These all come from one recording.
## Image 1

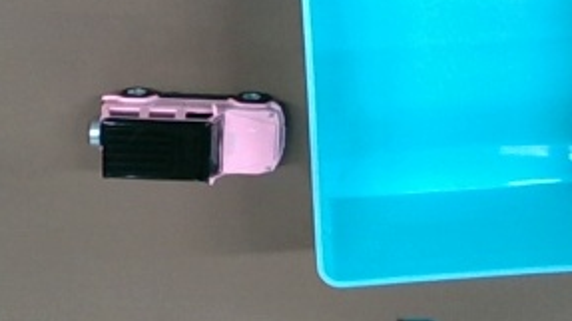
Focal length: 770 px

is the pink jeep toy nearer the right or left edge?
left
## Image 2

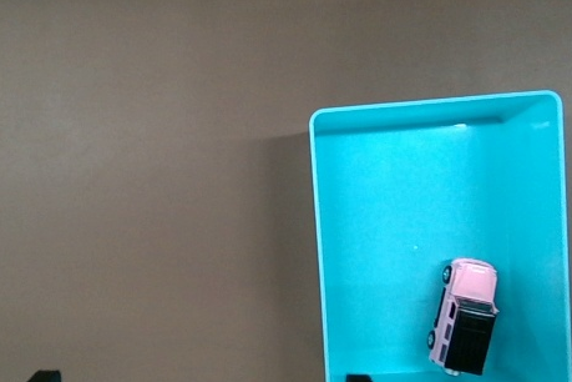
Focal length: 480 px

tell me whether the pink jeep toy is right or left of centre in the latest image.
right
